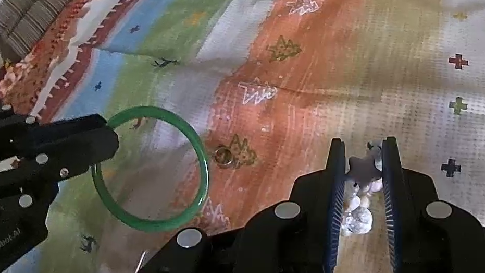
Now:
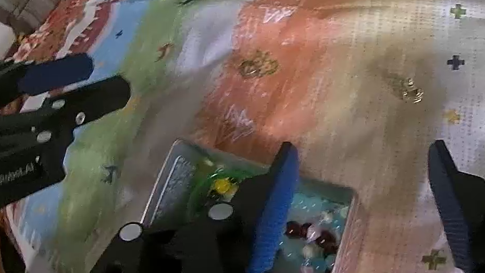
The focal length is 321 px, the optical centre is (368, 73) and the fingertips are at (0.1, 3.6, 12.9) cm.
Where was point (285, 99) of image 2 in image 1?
[262, 199]
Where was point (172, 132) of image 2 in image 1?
[146, 219]
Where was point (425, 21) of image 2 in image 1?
[421, 116]
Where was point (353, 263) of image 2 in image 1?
out of view
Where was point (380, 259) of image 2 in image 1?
out of view
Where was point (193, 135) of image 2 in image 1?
[167, 225]
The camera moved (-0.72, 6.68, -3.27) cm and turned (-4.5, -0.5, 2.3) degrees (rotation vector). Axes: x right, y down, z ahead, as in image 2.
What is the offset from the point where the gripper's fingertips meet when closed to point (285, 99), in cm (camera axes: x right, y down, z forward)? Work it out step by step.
Same point in image 1: (262, 199)
Lens distortion: too large to triangulate
Estimated depth ~ 29.0 cm
Right of the camera ~ -7.7 cm
Down from the camera ~ 2.4 cm
Offset = (right, down, depth) - fingertips = (-7.7, 2.4, 29.0) - (0.1, 3.6, 12.9) = (-7.8, -1.2, 16.1) cm
Would the fingertips close on that exact spot? no
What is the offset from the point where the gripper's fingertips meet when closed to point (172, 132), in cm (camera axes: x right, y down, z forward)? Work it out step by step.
Same point in image 1: (146, 219)
Lens distortion: too large to triangulate
Estimated depth ~ 27.1 cm
Right of the camera ~ -19.4 cm
Down from the camera ~ 5.8 cm
Offset = (right, down, depth) - fingertips = (-19.4, 5.8, 27.1) - (0.1, 3.6, 12.9) = (-19.5, 2.2, 14.2) cm
Would the fingertips close on that exact spot? no
